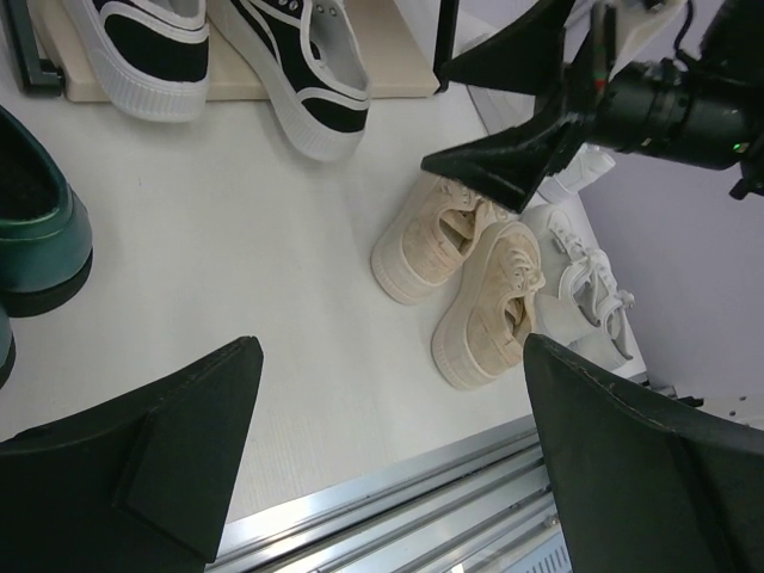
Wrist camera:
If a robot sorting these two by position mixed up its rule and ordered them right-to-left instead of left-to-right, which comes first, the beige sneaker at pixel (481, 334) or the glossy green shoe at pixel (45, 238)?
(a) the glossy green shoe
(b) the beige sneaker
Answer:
b
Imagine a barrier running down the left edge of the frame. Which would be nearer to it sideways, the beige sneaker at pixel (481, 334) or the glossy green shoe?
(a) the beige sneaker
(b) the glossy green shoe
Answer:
b
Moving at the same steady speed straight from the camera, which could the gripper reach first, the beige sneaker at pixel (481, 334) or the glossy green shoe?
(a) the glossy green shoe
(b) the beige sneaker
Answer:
a
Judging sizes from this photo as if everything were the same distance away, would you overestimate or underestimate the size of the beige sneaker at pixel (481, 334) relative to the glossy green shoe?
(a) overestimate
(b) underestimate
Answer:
b
